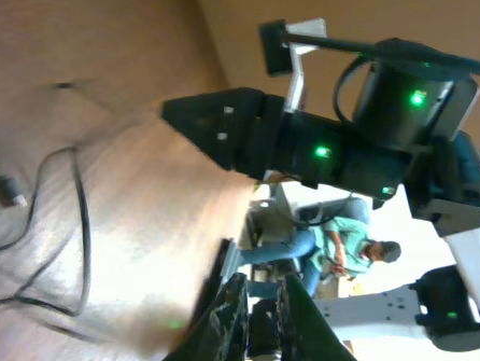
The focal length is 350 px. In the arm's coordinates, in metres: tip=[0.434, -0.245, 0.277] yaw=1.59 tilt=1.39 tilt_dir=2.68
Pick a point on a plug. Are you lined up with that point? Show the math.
Plug: at (2, 189)
Going straight down, the gripper lands: left of the picture
Error right in the picture: about 0.072 m
Error up in the picture: about 0.137 m
Picture right, in the arm's axes = (cos(yaw), sin(yaw)) = (cos(1.59), sin(1.59)) = (-0.019, 1.000)
Picture up, in the arm's axes = (-sin(yaw), cos(yaw)) = (-1.000, -0.019)
Move = error right * picture right + error up * picture up = 0.072 * (-0.019, 1.000) + 0.137 * (-1.000, -0.019) = (-0.138, 0.069) m
Goal = tip + move = (0.434, -0.245) + (-0.138, 0.069) = (0.296, -0.176) m
Length of the move = sqrt((-0.138)^2 + 0.069^2) = 0.154 m
Lined up (within 0.02 m)? 0.154 >= 0.02, so no
